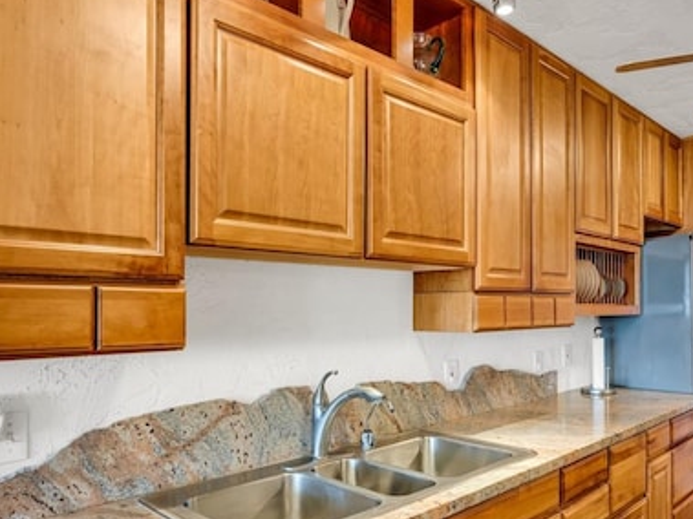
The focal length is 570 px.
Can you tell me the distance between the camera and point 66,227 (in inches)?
46.0

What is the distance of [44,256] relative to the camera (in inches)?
45.0

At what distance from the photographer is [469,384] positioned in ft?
7.95

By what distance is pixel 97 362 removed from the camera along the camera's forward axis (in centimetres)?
150

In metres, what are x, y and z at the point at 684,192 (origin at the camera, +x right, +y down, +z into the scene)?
(2.19, -0.43, 3.46)

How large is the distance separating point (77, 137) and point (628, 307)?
8.95 ft

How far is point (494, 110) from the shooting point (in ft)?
6.95

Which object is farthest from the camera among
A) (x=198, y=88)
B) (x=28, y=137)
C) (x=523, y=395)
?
(x=523, y=395)

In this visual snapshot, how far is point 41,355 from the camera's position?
1.12 metres

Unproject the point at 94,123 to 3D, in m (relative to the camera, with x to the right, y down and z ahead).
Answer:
(-0.48, -0.26, 1.21)

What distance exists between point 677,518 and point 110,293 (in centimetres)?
269

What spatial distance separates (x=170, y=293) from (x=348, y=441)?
3.11ft

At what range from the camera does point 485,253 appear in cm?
204

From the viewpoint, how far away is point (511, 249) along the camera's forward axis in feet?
7.06

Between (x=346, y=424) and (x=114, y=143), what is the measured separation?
1.18m

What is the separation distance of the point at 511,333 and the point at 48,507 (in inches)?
78.4

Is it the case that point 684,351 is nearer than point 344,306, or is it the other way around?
point 344,306

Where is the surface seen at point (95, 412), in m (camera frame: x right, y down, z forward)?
(-0.62, 0.39, 1.50)

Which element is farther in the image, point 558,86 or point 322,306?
point 558,86

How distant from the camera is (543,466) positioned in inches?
65.7

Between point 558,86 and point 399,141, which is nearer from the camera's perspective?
point 399,141

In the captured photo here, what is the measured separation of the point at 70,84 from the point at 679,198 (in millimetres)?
3452

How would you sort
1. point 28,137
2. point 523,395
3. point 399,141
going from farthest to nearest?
1. point 523,395
2. point 399,141
3. point 28,137
